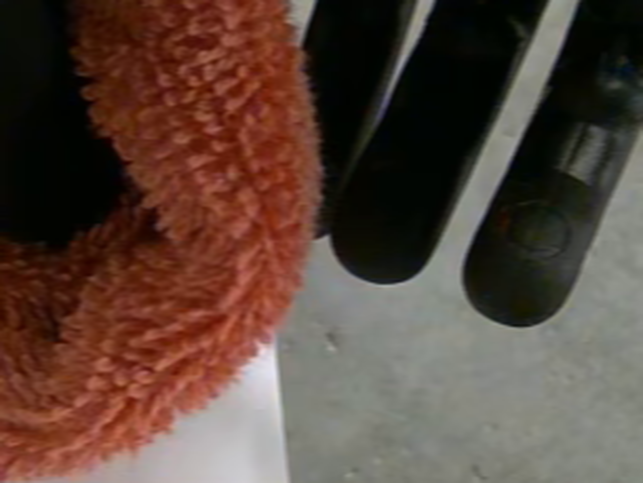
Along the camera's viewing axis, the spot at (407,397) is 601 millimetres out.
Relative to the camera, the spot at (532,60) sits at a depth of 512 millimetres.
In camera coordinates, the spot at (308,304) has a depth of 565 millimetres.
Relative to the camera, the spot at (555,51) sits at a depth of 509 millimetres.
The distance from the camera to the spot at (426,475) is 629 millimetres.
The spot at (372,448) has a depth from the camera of 616 millimetres.
